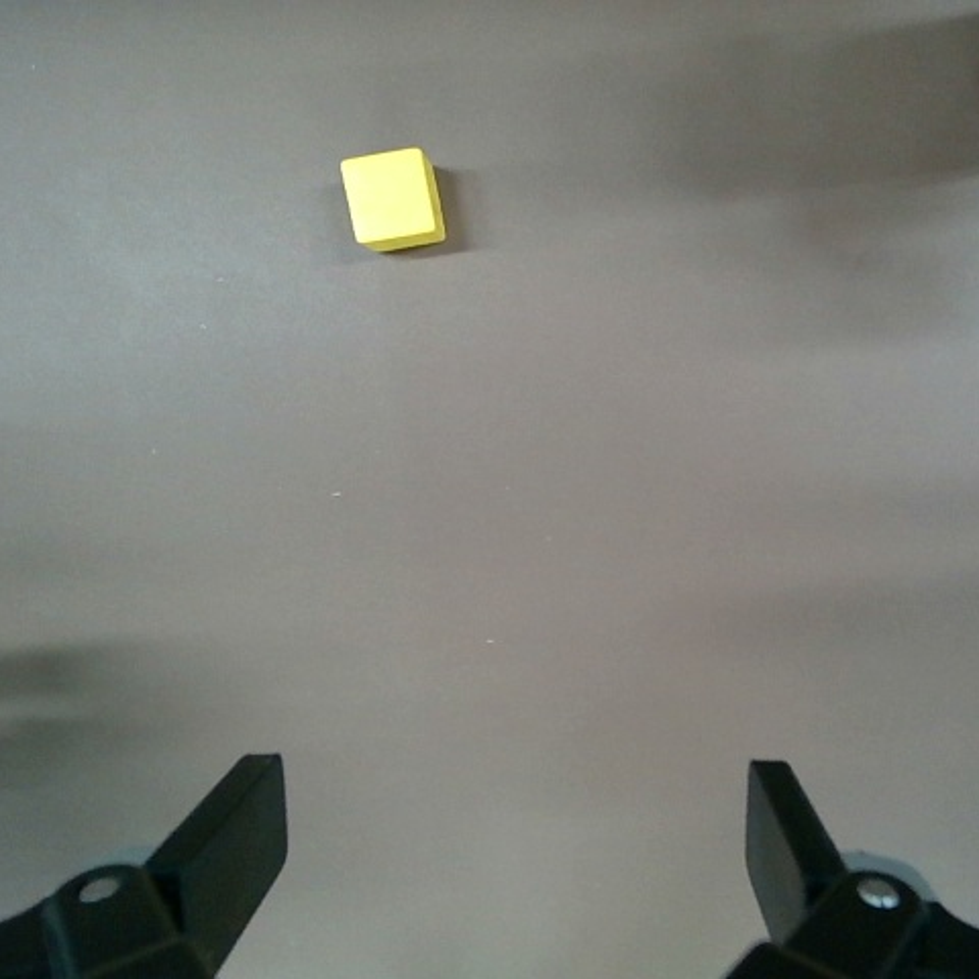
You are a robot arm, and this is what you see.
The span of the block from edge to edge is 55 mm.
